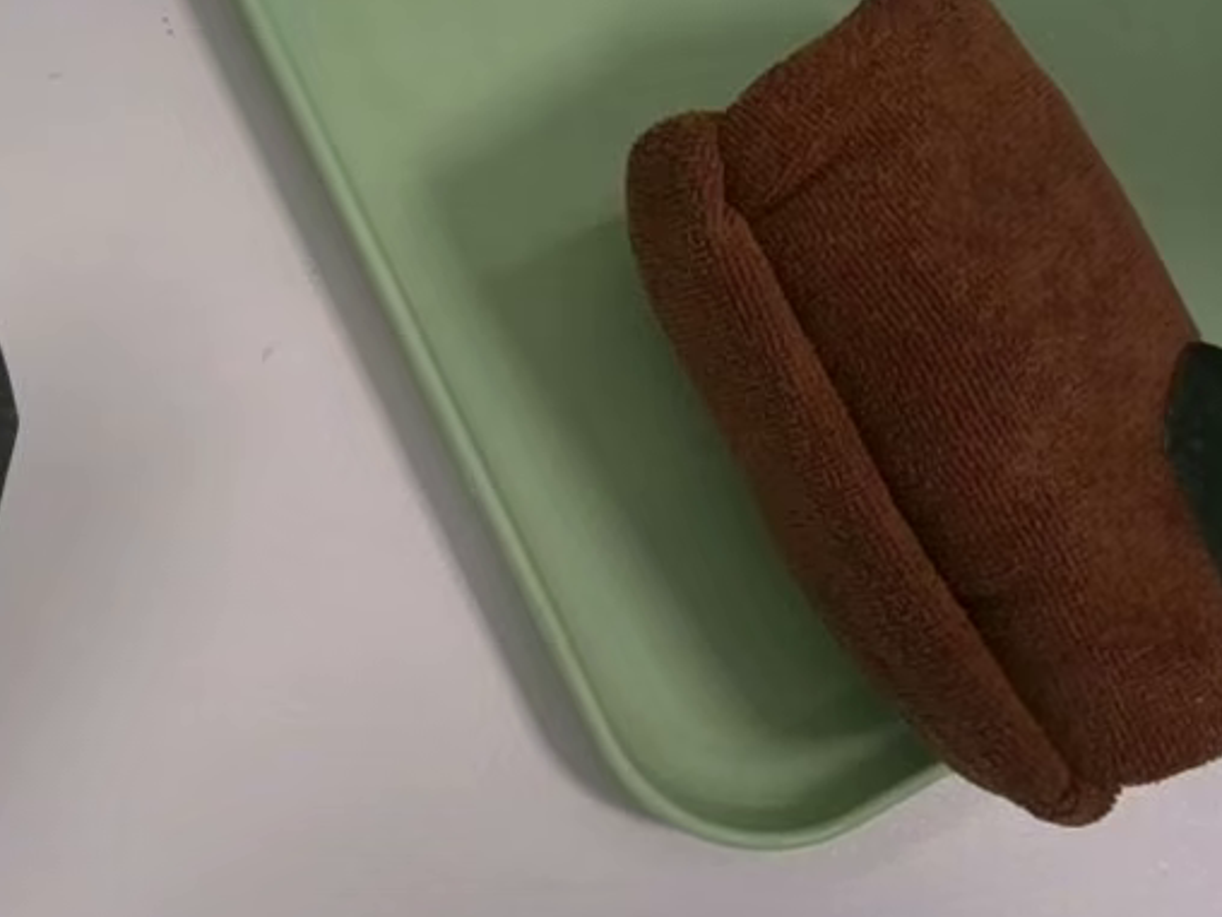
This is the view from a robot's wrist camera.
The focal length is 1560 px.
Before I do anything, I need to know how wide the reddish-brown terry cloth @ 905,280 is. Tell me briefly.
That'd be about 7.1 centimeters.
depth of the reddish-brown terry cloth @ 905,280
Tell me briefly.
I'd say 22.6 centimeters.
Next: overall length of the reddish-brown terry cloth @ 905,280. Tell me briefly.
Around 12.0 centimeters, longest side.
